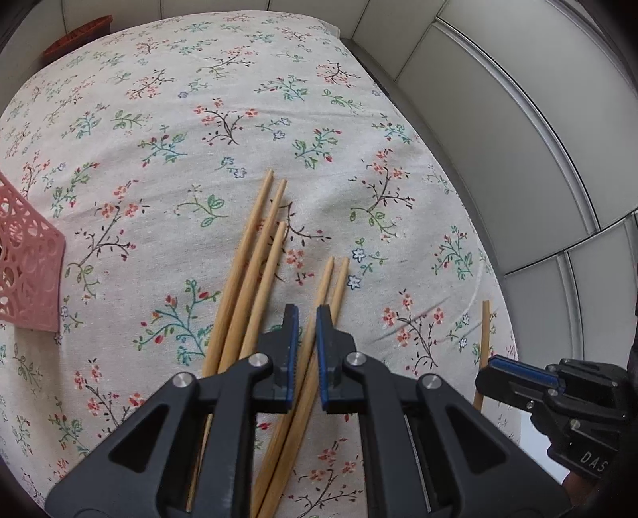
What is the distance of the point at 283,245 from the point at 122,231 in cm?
10.4

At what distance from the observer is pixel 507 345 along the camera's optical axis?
158 mm

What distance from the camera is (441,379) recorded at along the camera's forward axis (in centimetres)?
6.2

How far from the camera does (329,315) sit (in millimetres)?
110

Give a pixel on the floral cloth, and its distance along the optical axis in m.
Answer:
[223,119], 0.164 m

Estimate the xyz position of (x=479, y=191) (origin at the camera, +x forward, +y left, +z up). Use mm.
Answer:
(532, -466, 161)

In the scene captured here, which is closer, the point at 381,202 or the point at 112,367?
the point at 112,367

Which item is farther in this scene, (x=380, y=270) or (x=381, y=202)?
(x=381, y=202)

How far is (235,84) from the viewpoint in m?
0.182

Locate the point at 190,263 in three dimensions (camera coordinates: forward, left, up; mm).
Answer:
(126, 65, -7)

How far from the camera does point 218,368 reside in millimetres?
106

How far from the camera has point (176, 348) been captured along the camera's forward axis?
4.30 inches

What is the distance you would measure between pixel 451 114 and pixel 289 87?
59.8cm

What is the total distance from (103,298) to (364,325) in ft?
0.514

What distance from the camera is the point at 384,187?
177 mm

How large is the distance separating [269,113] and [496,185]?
59.3 cm

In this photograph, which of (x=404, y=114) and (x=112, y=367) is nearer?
(x=112, y=367)

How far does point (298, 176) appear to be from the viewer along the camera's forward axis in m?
0.163
